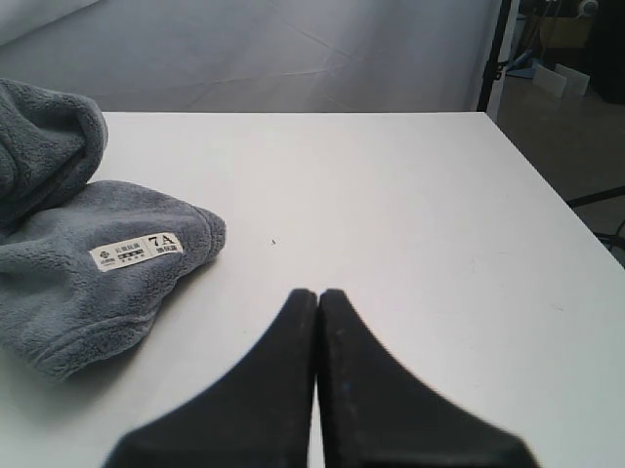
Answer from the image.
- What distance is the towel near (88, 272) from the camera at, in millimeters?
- Approximately 294 mm.
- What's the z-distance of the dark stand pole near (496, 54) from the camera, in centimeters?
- Roughly 89.6 cm from the viewpoint.
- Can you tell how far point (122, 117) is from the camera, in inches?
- Looks like 24.9 in.
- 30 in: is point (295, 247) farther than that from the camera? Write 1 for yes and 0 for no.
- 0
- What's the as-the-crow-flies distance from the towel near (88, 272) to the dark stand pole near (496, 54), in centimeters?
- It comes to 83.7 cm.
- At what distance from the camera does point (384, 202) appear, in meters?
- That's 0.485 m.
